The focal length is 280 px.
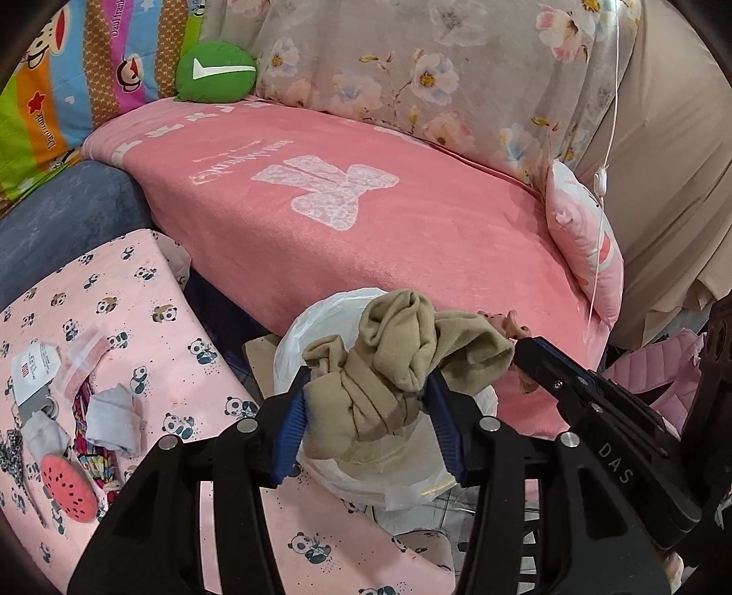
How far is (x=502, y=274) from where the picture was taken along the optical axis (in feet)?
1.459

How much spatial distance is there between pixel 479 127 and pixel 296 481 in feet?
3.168

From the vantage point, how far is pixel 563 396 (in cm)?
10.7

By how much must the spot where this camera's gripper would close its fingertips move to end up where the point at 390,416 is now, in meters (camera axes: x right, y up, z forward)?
(0.010, -0.012, -0.027)

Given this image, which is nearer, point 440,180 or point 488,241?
point 488,241

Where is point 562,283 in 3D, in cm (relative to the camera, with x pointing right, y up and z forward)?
(42.1, 2.9, 50.2)

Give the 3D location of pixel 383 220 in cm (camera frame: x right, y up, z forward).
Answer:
(2.7, 12.6, 45.3)

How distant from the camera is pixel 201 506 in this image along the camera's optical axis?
164 mm

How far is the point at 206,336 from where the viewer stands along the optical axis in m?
0.287

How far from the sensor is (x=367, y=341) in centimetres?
10.7

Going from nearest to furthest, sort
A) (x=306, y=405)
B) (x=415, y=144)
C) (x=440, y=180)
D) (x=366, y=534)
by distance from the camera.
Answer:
1. (x=306, y=405)
2. (x=366, y=534)
3. (x=440, y=180)
4. (x=415, y=144)

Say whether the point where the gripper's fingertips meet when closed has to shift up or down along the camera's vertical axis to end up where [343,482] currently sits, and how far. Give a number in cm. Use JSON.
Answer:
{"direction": "down", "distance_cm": 12.6}

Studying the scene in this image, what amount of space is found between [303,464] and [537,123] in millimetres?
995

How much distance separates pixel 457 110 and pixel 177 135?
82.2 cm

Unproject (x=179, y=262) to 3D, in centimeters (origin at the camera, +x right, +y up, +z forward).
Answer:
(-39.3, 7.4, 49.4)

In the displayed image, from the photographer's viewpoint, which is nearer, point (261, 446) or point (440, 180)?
point (261, 446)

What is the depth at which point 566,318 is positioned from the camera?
0.425 m

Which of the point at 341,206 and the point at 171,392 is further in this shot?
the point at 341,206

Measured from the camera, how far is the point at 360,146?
66.9 cm

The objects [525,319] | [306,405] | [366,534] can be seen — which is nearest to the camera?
[306,405]

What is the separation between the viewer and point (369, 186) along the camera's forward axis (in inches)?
20.57

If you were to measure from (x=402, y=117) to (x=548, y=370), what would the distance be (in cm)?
94.6

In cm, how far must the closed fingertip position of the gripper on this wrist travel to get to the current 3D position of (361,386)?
2.6

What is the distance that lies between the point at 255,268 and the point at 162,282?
169 millimetres

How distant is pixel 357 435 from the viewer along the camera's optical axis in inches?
4.11

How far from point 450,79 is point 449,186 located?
0.402 m

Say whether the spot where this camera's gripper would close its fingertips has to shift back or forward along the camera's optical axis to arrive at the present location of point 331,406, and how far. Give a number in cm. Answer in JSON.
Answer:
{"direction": "back", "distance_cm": 3.0}
